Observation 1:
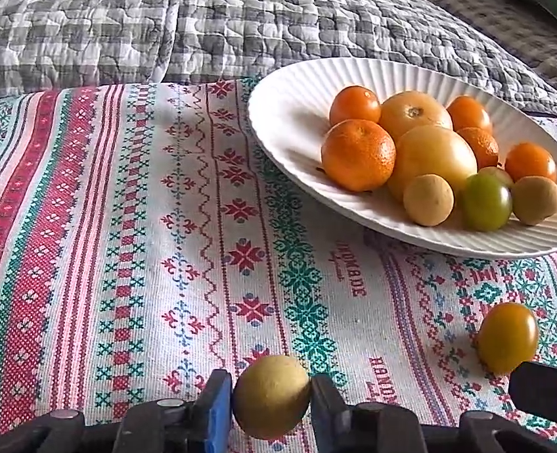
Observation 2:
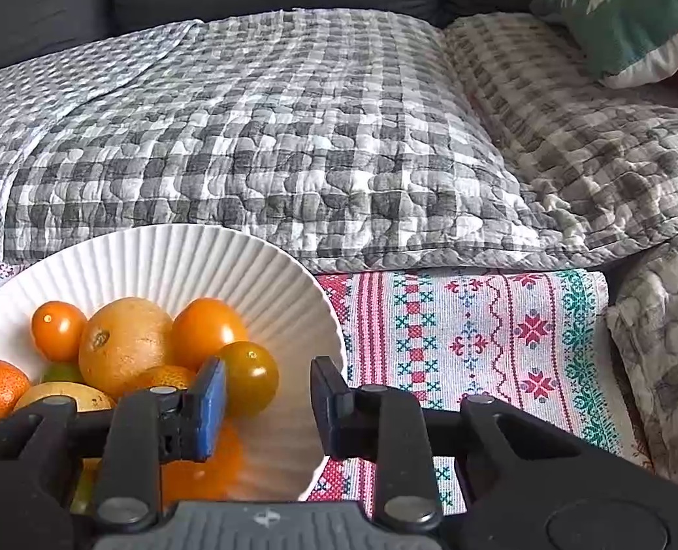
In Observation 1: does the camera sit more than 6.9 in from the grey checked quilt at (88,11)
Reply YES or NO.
YES

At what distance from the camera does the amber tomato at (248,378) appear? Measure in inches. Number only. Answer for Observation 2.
6.8

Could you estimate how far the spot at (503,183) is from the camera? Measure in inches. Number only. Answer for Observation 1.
9.3

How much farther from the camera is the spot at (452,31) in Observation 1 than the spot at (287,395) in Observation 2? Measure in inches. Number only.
9.1

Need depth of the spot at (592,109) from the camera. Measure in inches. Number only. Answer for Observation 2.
11.9

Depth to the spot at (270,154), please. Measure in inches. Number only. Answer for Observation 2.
11.4

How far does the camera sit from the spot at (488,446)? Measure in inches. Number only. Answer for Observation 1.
3.1

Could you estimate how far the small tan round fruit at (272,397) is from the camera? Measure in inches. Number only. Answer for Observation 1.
5.3

